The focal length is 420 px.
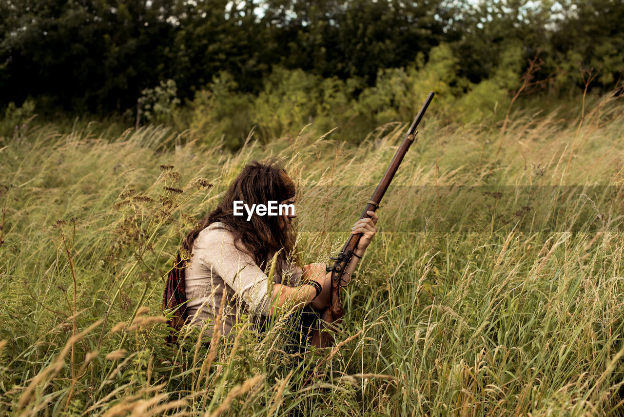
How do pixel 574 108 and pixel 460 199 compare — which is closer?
pixel 460 199

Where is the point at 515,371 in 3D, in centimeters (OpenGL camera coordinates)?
(86, -69, -178)

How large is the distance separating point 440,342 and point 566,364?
49cm

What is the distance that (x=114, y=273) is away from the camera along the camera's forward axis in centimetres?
263

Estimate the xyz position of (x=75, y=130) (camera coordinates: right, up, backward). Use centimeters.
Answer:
(-551, 181, -987)

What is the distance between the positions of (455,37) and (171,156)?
12.6m

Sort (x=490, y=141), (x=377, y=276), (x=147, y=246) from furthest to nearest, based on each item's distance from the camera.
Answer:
(x=490, y=141) → (x=377, y=276) → (x=147, y=246)

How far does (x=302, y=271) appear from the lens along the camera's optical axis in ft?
7.38

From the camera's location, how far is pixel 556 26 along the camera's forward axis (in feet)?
53.8

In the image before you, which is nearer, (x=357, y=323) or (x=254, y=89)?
(x=357, y=323)

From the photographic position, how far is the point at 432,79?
9.33 m

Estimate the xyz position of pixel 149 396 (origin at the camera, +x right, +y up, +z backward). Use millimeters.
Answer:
(-527, -607, -1371)

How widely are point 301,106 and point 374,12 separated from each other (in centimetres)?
529

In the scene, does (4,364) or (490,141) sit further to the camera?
(490,141)

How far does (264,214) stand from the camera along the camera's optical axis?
83.7 inches

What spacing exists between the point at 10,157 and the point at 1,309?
3595 millimetres

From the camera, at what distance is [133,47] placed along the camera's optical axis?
1159 cm

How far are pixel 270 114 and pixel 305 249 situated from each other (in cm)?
828

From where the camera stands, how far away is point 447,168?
12.4ft

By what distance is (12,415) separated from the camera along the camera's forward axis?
48.4 inches

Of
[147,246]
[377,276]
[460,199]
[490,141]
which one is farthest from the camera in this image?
[490,141]

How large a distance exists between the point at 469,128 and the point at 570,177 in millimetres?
2226

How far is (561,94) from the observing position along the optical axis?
14.2 m
